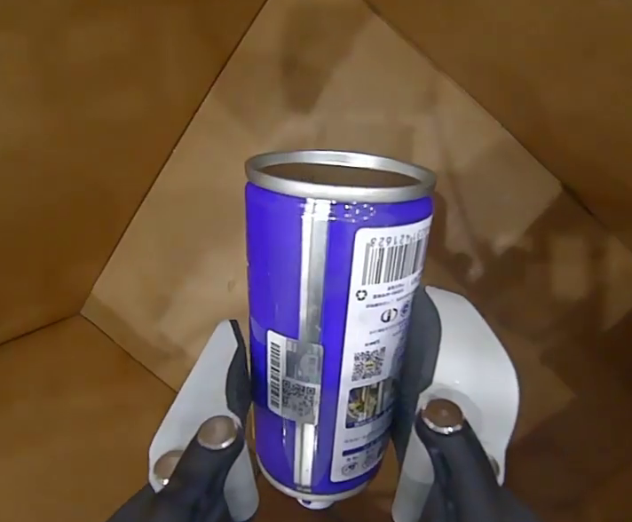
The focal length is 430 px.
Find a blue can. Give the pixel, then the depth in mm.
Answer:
[336,316], 94 mm

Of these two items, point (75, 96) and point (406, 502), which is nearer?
point (406, 502)

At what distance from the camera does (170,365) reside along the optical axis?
258 mm

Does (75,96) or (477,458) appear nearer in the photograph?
(477,458)

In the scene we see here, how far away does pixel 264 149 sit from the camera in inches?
9.01

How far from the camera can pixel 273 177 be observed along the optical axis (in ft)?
0.290

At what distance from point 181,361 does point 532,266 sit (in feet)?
0.670

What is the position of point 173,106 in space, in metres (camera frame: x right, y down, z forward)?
(-0.067, -0.070, 0.209)

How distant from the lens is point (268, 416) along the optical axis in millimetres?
109

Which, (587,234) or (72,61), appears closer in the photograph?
(72,61)

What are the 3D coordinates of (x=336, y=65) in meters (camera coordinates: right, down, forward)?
(0.010, -0.093, 0.214)

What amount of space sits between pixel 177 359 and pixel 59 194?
0.388 ft

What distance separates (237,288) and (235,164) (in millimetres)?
68

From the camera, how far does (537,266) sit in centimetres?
20.8

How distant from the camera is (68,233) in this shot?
0.665ft

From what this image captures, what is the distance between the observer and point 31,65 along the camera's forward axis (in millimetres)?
130

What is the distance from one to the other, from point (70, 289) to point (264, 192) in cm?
19.2

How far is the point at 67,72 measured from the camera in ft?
0.470
